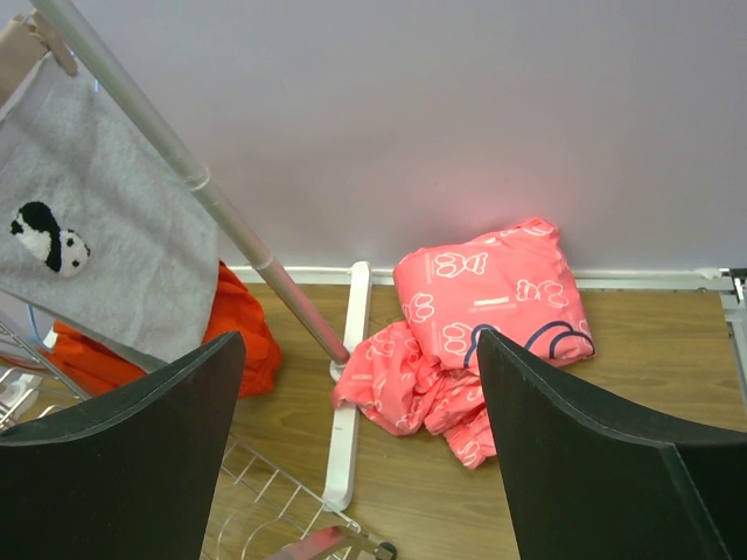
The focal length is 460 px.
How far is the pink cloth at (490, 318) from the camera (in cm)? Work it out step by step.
True size ≈ 30.6 cm
Endpoints: (433, 433), (540, 219)
Size in the image = √((540 - 433)² + (433 - 219)²) = 239 px
Depth = focal length · true size / size in the image = 460 · 30.6 / 239 = 58.9 cm
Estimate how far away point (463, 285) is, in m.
0.581
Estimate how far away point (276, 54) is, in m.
0.501
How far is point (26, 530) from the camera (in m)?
0.060
